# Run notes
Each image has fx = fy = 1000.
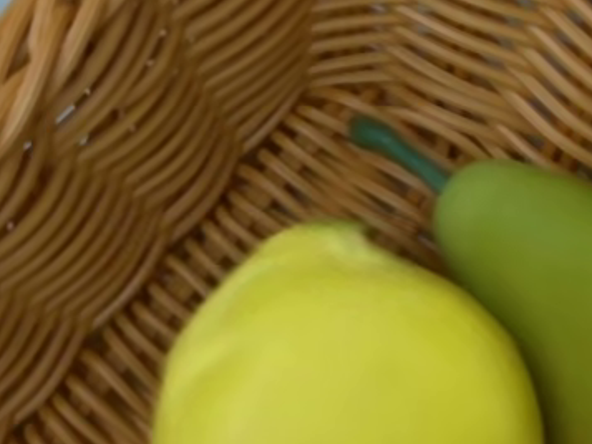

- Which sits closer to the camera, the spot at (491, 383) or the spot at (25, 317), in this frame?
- The spot at (491, 383).
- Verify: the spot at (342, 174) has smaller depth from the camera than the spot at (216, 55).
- No.
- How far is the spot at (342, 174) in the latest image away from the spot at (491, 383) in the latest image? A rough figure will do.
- 3 in.
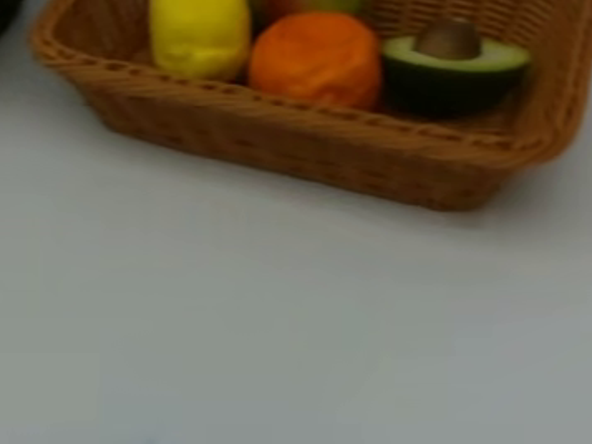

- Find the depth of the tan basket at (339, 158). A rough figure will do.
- 21 in.
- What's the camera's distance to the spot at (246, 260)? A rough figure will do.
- 21 in.
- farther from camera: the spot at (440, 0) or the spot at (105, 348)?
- The spot at (440, 0).
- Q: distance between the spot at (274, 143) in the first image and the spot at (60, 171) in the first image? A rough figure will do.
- 2 in.
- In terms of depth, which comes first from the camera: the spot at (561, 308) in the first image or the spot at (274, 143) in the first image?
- The spot at (561, 308) in the first image.
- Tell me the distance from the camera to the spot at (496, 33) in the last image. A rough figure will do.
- 25 in.
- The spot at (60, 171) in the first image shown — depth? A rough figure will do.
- 6 in.
